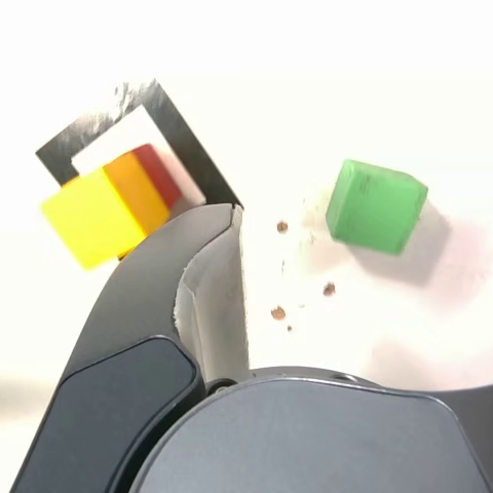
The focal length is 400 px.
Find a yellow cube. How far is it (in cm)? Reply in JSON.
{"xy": [107, 210], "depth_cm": 18.4}
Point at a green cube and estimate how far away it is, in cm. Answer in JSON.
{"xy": [376, 204], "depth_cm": 21.1}
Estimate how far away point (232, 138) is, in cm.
24.5
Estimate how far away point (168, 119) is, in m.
0.245
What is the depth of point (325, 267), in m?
0.271
